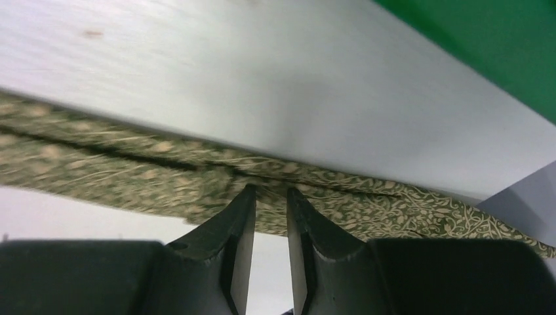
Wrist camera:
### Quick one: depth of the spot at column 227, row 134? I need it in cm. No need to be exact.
13 cm

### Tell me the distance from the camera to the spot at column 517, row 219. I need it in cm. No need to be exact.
18 cm

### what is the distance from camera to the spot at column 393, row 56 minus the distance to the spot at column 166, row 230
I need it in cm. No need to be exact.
-8 cm

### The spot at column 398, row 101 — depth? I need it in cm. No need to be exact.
12 cm

